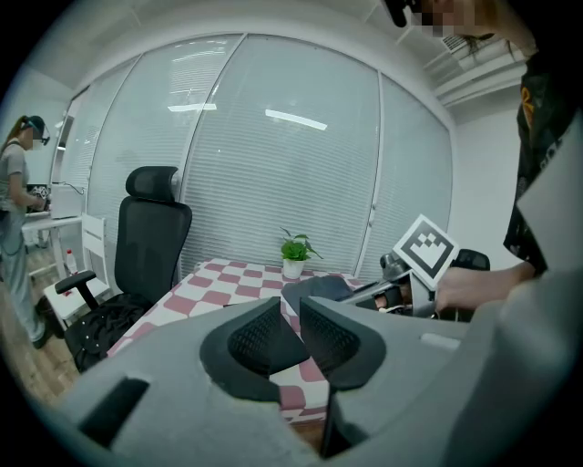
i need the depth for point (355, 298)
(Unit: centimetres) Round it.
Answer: 15 cm
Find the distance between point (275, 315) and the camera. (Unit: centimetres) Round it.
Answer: 10 cm
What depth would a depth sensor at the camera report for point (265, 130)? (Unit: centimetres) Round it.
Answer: 63 cm
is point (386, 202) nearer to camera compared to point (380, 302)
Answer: No
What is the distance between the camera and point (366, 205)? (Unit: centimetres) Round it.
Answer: 77 cm
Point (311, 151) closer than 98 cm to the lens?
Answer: Yes
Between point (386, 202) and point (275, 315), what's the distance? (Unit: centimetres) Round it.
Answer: 96 cm
